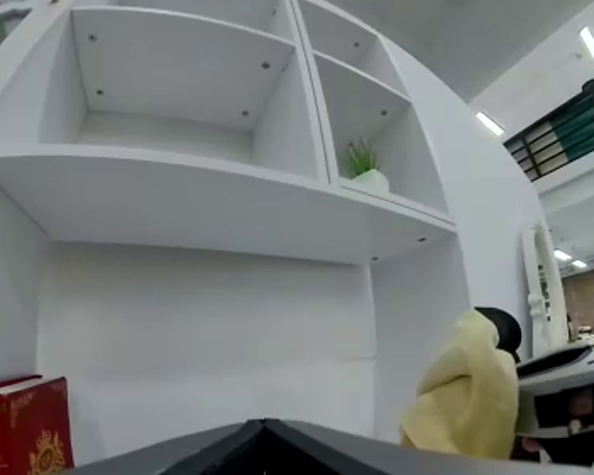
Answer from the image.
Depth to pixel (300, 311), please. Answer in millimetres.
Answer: Looking through the camera, pixel (300, 311) is about 529 mm away.
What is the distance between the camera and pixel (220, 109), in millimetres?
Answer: The image puts pixel (220, 109) at a depth of 541 mm.
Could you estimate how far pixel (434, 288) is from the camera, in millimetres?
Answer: The distance between the lens and pixel (434, 288) is 476 mm.
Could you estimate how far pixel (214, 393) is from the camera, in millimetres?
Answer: From where the picture was taken, pixel (214, 393) is about 393 mm away.
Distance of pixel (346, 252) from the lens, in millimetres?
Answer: The distance between the camera and pixel (346, 252) comes out to 540 mm.
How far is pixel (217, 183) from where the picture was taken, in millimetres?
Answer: The camera sees pixel (217, 183) at a depth of 281 mm.
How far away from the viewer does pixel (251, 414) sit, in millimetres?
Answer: From the lens, pixel (251, 414) is about 408 mm away.
